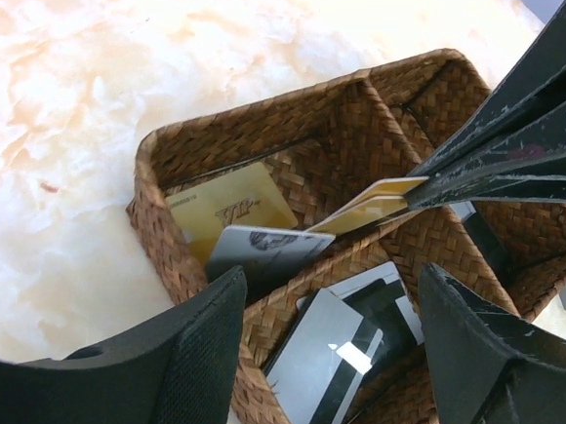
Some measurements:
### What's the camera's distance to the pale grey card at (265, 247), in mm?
202 mm

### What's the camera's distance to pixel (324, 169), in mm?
327 mm

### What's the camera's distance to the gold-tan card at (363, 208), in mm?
178 mm

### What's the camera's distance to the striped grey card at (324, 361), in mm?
268 mm

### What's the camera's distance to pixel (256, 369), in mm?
184 mm

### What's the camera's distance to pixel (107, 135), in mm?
284 mm

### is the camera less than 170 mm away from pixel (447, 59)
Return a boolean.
false

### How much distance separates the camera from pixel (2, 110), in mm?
269 mm

